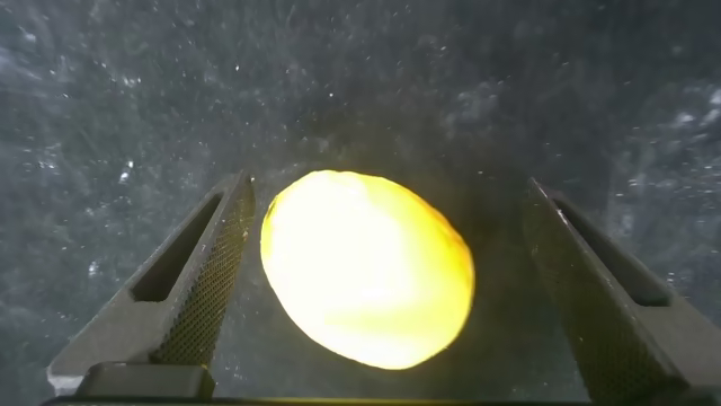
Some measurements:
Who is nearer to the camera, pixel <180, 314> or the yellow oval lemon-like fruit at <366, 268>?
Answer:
pixel <180, 314>
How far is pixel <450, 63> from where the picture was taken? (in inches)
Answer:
5.5 inches
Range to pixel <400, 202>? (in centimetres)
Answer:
11.9 centimetres
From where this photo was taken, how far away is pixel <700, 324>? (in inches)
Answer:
2.9 inches
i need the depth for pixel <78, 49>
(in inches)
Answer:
5.3 inches
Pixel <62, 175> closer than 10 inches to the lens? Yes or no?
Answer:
yes
